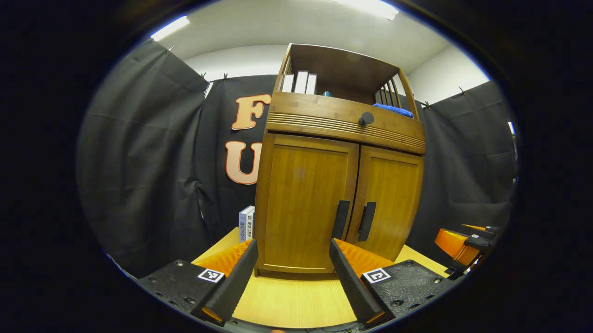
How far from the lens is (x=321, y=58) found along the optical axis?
1.811 ft

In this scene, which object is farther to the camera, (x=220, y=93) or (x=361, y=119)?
(x=220, y=93)

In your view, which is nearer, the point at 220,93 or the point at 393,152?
the point at 393,152

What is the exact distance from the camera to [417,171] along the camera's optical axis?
400mm

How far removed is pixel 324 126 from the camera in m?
0.399

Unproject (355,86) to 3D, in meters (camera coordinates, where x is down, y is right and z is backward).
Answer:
(-0.603, 0.383, -0.756)

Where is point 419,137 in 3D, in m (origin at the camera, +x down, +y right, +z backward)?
(-0.130, 0.449, -0.388)

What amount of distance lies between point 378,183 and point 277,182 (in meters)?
0.302

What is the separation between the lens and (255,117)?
97.0 centimetres

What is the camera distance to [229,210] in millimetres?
995

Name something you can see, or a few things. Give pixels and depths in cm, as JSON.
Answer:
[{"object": "wooden shoe cabinet", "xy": [324, 138], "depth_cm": 40.8}, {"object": "round knob", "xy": [366, 119], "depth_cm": 35.6}, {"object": "blue cloth", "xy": [394, 109], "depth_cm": 42.4}]

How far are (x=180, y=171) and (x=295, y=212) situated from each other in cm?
88.9

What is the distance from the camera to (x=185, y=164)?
2.747 feet

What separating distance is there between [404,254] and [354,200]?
669mm

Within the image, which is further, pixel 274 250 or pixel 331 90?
pixel 331 90

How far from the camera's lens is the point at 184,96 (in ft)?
2.383

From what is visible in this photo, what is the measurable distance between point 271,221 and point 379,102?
95.6 centimetres

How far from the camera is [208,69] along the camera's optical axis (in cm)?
93.3
